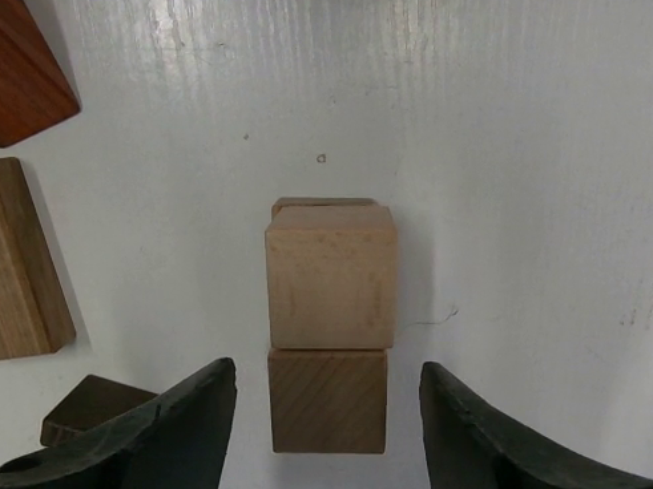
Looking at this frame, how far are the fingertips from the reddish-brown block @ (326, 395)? About 0.019 meters.
